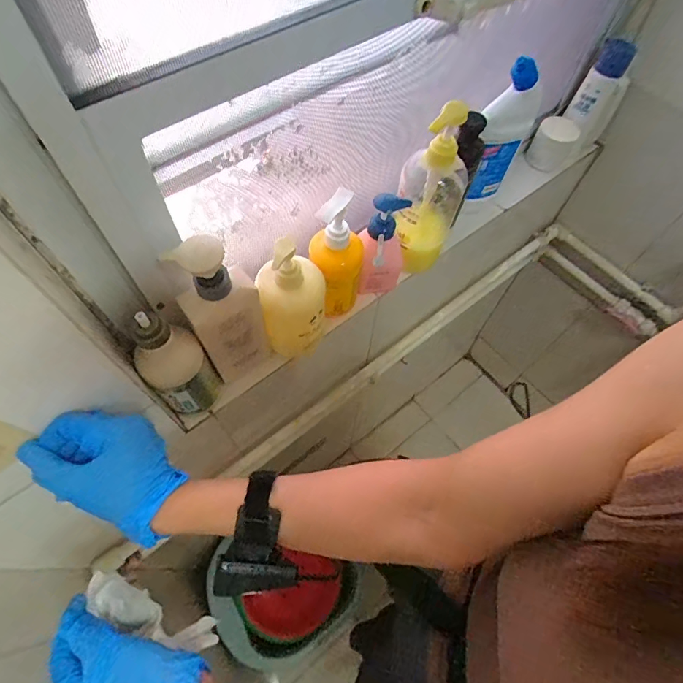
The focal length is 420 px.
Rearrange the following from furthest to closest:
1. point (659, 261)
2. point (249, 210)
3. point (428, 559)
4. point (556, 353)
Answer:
point (556, 353) > point (659, 261) > point (249, 210) > point (428, 559)

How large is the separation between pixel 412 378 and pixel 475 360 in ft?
0.850

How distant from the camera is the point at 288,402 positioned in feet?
2.691

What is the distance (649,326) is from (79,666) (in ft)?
3.876

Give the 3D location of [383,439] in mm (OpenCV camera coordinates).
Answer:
(151, 361, 1575)

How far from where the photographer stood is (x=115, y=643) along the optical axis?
341mm

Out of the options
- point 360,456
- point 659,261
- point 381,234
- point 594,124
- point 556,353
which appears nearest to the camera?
point 381,234

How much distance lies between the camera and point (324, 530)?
36.8 centimetres

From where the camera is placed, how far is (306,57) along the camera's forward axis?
629 millimetres

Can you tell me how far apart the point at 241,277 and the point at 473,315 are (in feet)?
3.942

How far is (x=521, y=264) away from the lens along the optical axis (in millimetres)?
1074

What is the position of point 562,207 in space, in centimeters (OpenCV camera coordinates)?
(52.2, -31.6, 100.5)

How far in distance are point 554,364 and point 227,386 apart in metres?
1.123

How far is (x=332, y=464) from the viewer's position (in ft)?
4.994

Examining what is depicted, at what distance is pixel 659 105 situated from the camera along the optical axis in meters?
0.852

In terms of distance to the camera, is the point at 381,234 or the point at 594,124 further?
the point at 594,124

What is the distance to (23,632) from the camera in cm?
43.6

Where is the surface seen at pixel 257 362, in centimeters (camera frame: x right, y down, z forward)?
(-11.6, 2.9, 58.0)

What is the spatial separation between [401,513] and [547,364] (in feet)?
3.859

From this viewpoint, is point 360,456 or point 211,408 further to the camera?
point 360,456

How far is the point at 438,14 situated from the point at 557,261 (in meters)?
0.849

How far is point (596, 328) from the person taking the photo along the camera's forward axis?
115.5 centimetres

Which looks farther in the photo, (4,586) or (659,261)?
(659,261)
